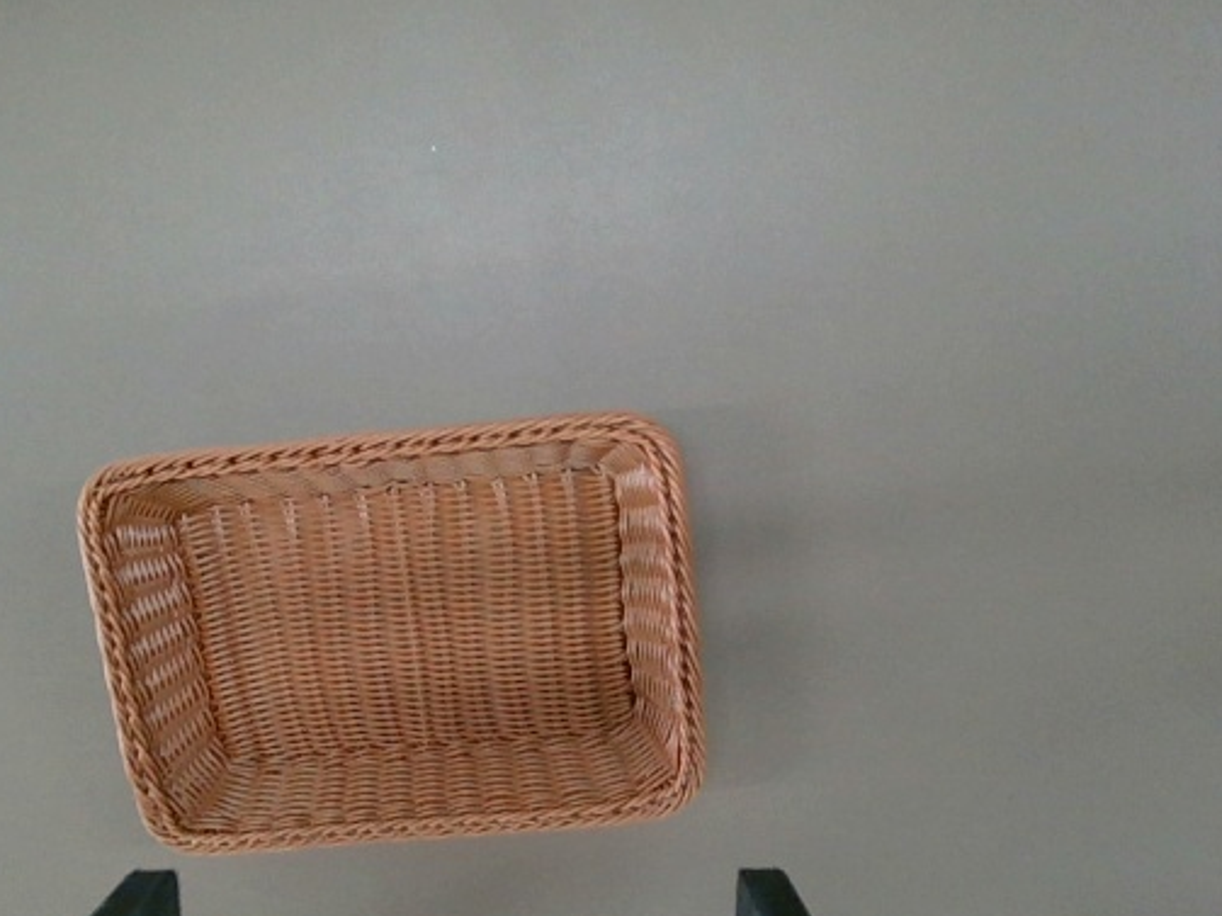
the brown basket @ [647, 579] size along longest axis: 34.2 centimeters
